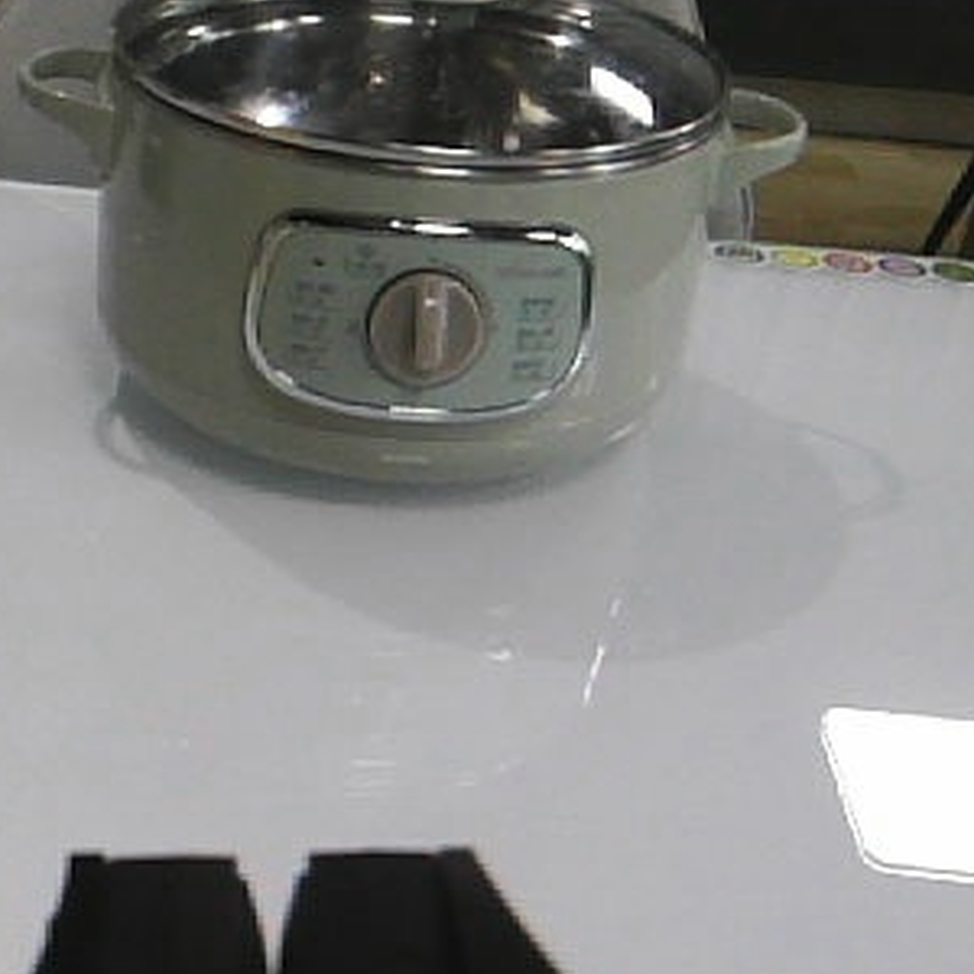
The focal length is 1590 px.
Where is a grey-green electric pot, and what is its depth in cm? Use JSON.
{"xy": [413, 173], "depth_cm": 52.5}
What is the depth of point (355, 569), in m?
0.571
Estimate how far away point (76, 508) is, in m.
0.592
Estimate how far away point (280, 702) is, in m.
0.504
